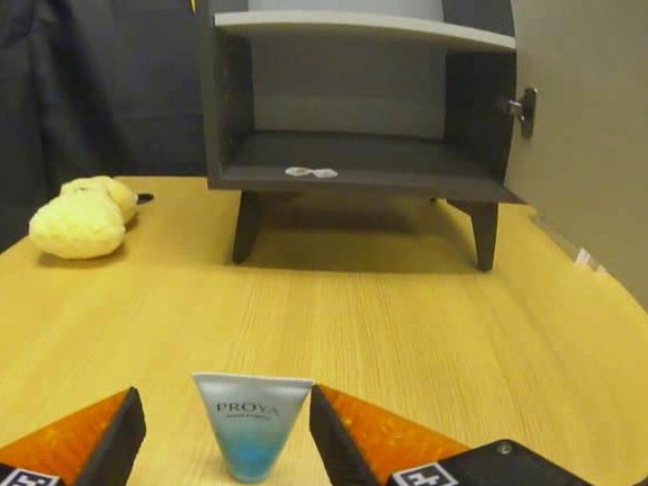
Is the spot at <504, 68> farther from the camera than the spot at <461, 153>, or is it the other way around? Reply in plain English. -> My answer is the spot at <461, 153>.
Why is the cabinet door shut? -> The cabinet door isn't shut; it is open.
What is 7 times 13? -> 7 times 13 is 91.
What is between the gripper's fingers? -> A PROYA tube
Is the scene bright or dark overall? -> Bright
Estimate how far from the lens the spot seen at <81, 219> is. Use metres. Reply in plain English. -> Somewhere near 0.398 m.
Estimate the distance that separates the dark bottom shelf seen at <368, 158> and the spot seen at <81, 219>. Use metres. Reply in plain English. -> Just about 0.390 m.
